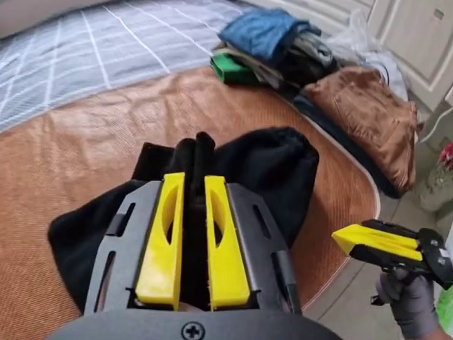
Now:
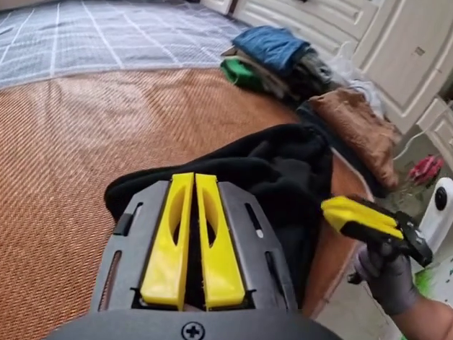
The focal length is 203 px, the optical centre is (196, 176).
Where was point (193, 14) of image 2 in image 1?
[195, 3]
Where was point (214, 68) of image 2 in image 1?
[204, 67]
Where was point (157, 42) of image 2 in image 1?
[148, 48]
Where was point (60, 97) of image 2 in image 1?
[52, 131]
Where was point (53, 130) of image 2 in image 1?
[46, 166]
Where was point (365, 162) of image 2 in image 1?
[372, 159]
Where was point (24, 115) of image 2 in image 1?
[25, 154]
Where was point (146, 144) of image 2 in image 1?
[117, 170]
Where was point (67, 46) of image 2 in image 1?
[62, 71]
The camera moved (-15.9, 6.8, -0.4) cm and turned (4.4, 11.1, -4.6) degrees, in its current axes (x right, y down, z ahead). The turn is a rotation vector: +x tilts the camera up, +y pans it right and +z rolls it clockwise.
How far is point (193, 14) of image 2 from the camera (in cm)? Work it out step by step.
Match in image 1: (195, 3)
Lens distortion: too large to triangulate
Depth by eye ≈ 158.4 cm
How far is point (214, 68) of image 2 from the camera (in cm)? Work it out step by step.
Match in image 1: (204, 67)
Lens distortion: too large to triangulate
Depth by eye ≈ 77.5 cm
